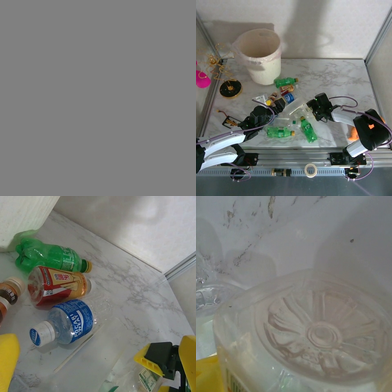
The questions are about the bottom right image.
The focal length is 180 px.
Q: Can you tell how far pixel 231,374 is from the camera? Report lengths in cm. Reply in plain English.
A: Its depth is about 7.1 cm.
Q: Compute the depth of pixel 203,339 in camera coordinates. Report lengths in cm. Reply in plain English.
A: It's about 10.6 cm away.
Q: Pixel 390,255 — depth? Report lengths in cm. Reply in plain English.
A: I'd estimate 6.7 cm.
Q: need distance pixel 390,255 to pixel 343,229
Report lengths in cm. Reply in plain English.
A: roughly 2.3 cm
Q: Given 6 cm, is pixel 309,282 nearer the camera than that?
A: no
Q: Any idea how far pixel 231,374 is from pixel 315,233? Report lengths in cm. Reply in plain English.
A: ~7.3 cm
Q: Depth reading at pixel 315,233? Report lengths in cm. Reply in plain English.
A: Roughly 8.6 cm from the viewpoint.
Q: How far from pixel 203,339 is pixel 309,282? Report lengths in cm. Reply in plain English.
A: Somewhere around 7.1 cm.
